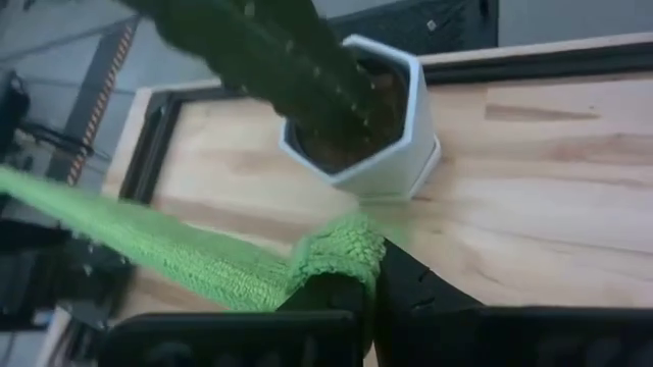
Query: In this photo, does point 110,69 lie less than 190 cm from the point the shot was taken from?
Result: nope
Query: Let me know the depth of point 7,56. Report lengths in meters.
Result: Roughly 3.536 m from the viewpoint.
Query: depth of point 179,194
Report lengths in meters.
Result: 0.581 m or so.
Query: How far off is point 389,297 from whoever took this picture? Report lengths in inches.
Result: Estimated at 2.8 in.
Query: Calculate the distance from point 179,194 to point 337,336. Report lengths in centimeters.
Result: It comes to 60.6 cm.
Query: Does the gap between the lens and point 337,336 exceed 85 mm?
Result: nope
